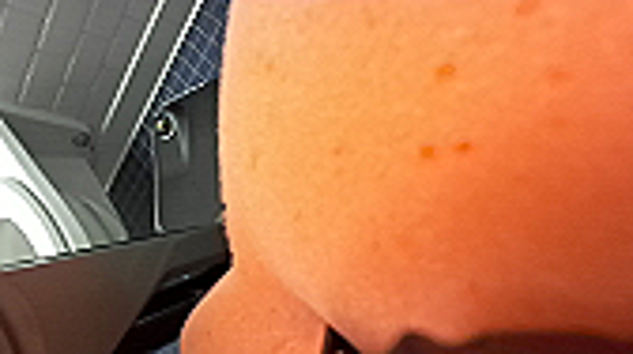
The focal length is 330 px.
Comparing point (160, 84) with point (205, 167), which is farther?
point (160, 84)

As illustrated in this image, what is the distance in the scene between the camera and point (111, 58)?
1.053 metres

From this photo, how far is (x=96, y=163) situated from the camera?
1.180m

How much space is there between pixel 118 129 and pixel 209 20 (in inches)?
20.09

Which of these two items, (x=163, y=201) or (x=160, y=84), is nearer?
(x=163, y=201)

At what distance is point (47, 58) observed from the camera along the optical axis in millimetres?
922

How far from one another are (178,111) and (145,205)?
2.182ft

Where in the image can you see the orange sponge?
(423, 160)

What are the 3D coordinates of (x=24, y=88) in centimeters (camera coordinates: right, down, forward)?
(-79.3, -25.7, 91.4)

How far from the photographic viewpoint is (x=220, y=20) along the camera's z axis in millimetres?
998

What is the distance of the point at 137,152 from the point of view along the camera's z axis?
47.52 inches

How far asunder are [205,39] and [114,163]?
59.4 cm

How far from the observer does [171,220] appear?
0.674 metres

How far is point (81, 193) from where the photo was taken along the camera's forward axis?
1.032 m

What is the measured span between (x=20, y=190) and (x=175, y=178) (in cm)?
41.6

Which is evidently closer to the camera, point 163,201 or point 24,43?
point 163,201

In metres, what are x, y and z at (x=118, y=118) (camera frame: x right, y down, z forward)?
(-0.665, -0.216, 1.154)

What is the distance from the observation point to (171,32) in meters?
1.096
